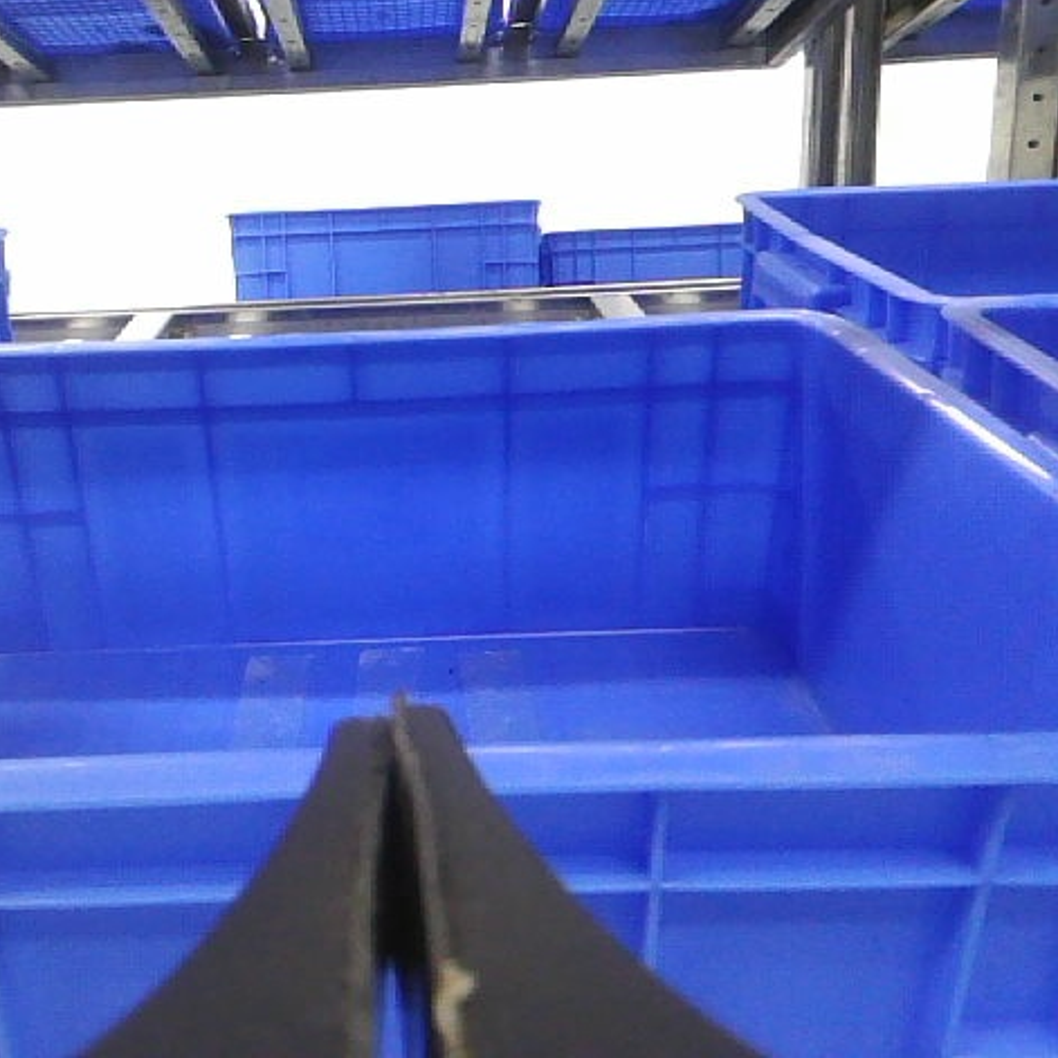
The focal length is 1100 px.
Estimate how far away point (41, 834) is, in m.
0.220
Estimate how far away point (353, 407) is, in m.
0.509
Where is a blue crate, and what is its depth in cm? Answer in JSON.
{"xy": [430, 248], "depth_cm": 154.6}
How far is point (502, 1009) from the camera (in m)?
0.065
